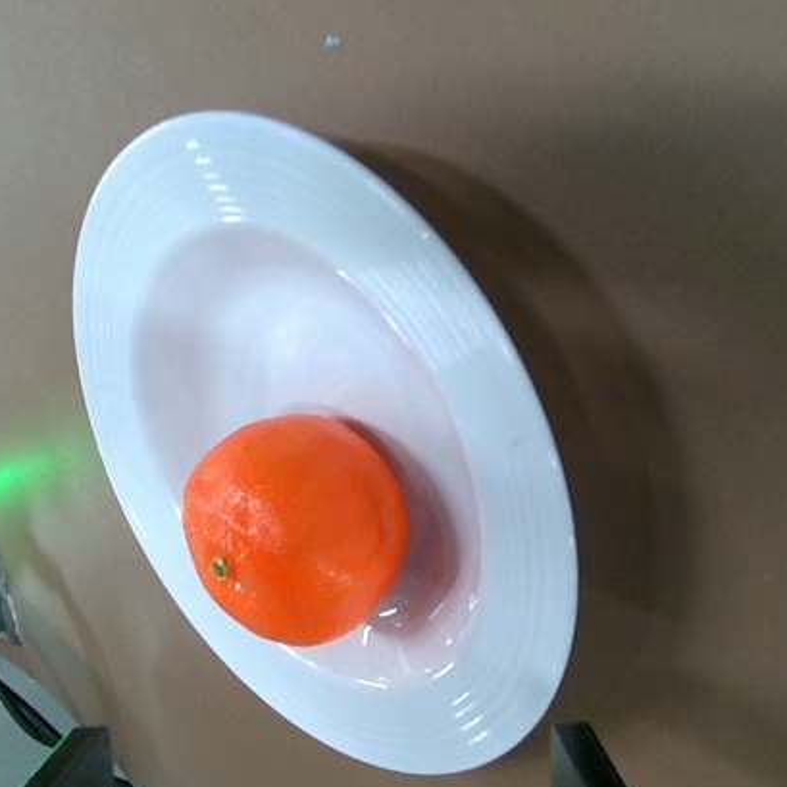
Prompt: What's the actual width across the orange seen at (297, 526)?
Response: I'd estimate 7.1 centimeters.

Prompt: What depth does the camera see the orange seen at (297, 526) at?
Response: The orange seen at (297, 526) sits about 21.7 centimeters away.

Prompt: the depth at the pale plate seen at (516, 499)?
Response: Its depth is about 18.0 centimeters.

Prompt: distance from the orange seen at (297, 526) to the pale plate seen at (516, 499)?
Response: Somewhere around 6.9 centimeters.

